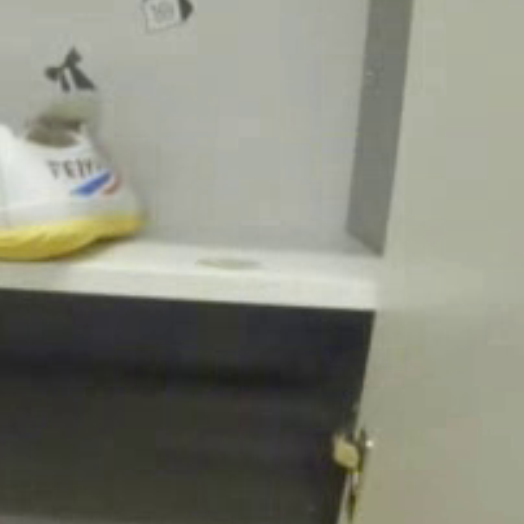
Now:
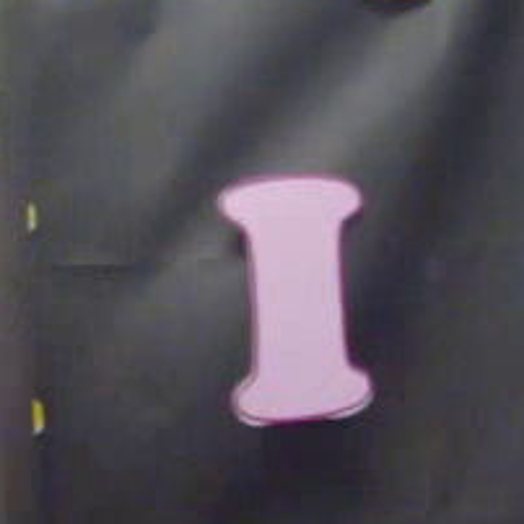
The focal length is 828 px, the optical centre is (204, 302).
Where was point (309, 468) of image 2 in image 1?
out of view
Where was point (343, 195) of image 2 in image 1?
out of view
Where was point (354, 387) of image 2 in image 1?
out of view
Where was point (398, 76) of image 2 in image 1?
out of view
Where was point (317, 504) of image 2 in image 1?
out of view
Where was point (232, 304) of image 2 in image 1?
out of view
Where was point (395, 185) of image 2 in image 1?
out of view
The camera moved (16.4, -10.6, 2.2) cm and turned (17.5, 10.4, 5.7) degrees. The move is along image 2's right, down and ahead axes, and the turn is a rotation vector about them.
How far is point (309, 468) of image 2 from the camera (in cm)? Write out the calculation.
In image 1: out of view, so can't triangulate
Depth by eye: about 97.1 cm
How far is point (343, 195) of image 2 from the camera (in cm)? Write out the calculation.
In image 1: out of view, so can't triangulate
Depth by eye: about 95.7 cm
